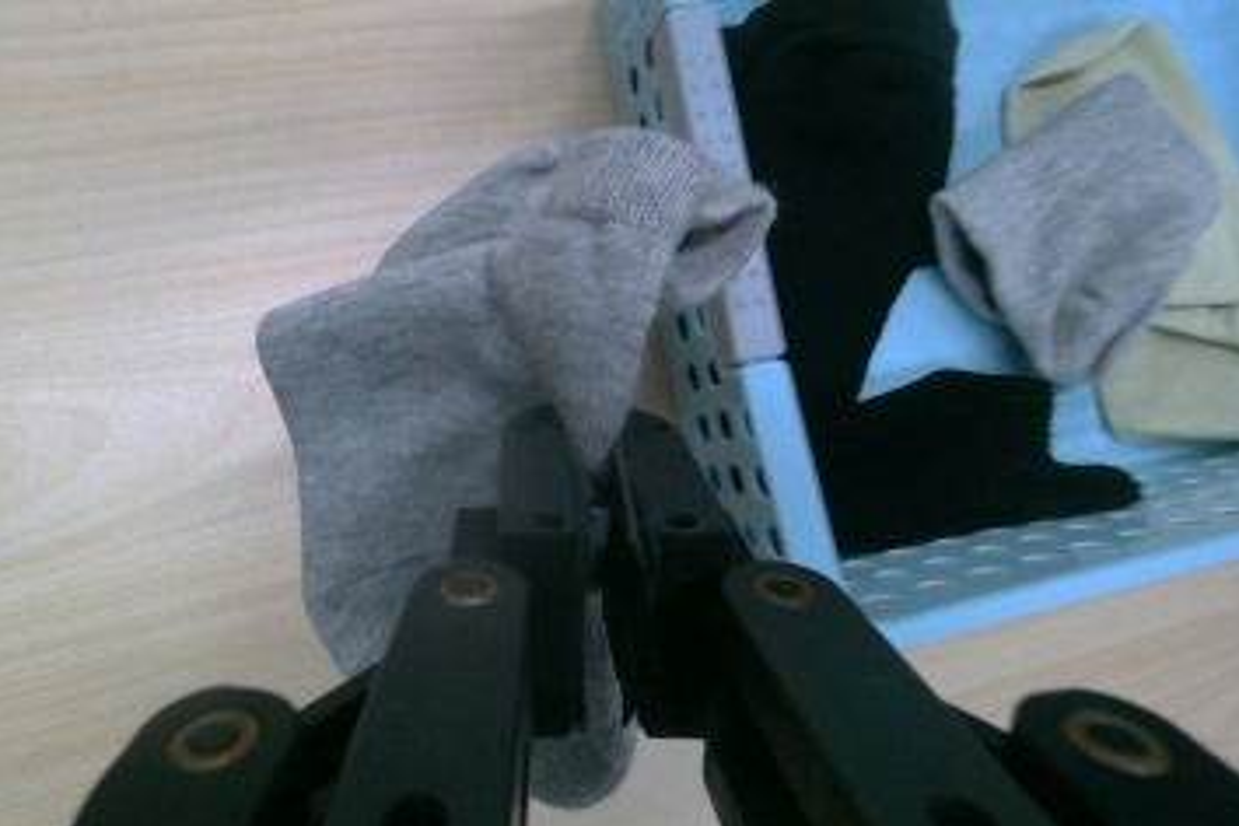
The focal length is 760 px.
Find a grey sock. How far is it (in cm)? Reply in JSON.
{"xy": [1069, 225], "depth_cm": 23.9}
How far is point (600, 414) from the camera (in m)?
0.104
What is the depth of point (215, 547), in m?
0.217
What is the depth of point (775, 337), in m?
0.160
